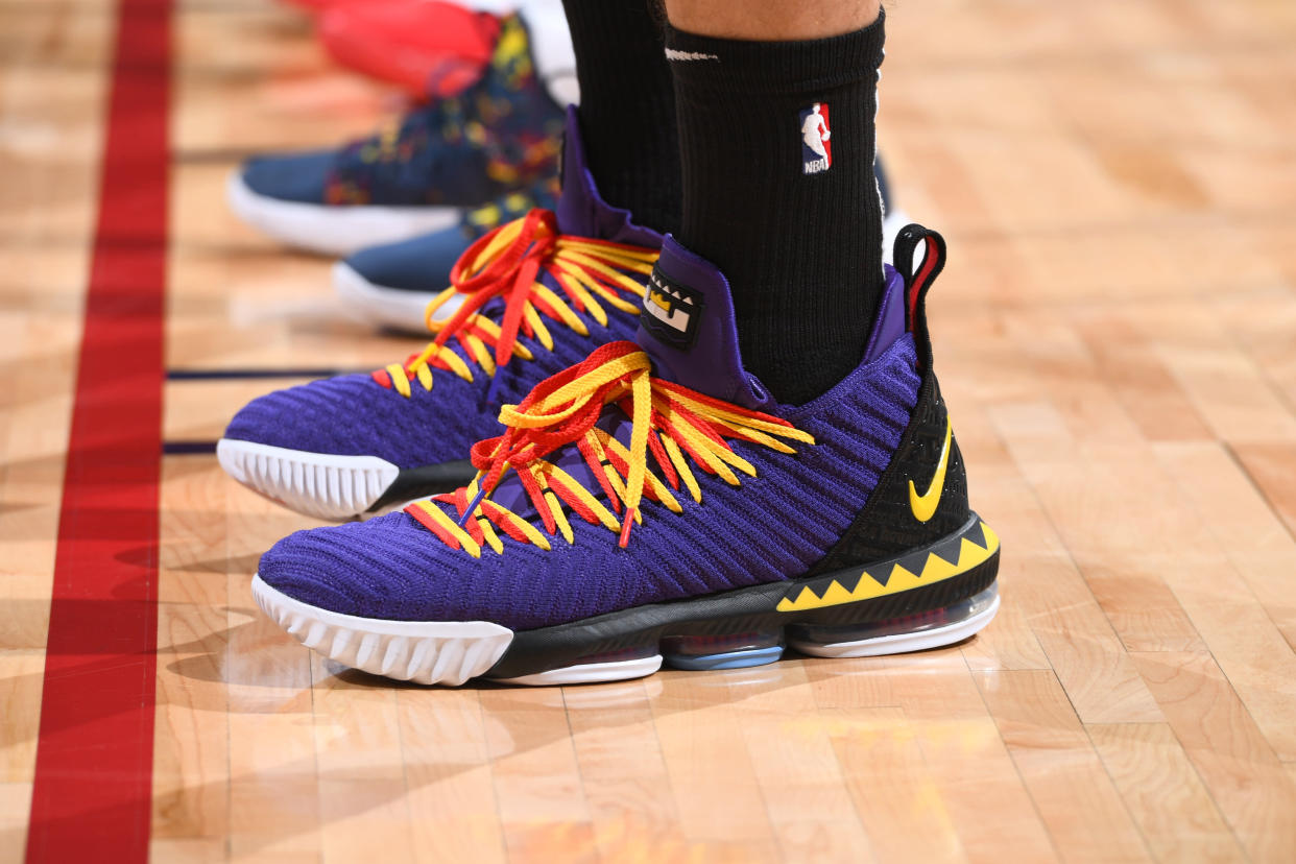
Q1. What depth would a depth sensor at the camera report for the purple knit upper located at (654, 547)? Use a full sentence.
A1. Looking through the camera, the purple knit upper located at (654, 547) is about 1104 mm away.

Q2. Give me the direct distance from the black sock located at (786, 196) to the purple knit upper located at (654, 547). Reply in plain English.
A2. Straight-line distance, the black sock located at (786, 196) to the purple knit upper located at (654, 547): 168 mm.

Q3. Looking at this photo, what's the depth of the point at (433, 396)? Use a full sentence.
A3. The point at (433, 396) appears at a camera distance of 1226 mm.

Q4. Estimate the distance from the camera to the point at (837, 147). Use a full sentence.
A4. The camera sees the point at (837, 147) at a depth of 1065 mm.

Q5. How far are the point at (837, 147) and the pair of purple sneakers located at (616, 477) from each other? Use a full sentence.
A5. Measured point to point, the point at (837, 147) and the pair of purple sneakers located at (616, 477) are 178 mm apart.

Q6. closer to camera: the point at (1186, 488) or the pair of purple sneakers located at (616, 477)? Use a full sentence.
A6. In the comparison between the point at (1186, 488) and the pair of purple sneakers located at (616, 477), the closer to the camera is the pair of purple sneakers located at (616, 477).

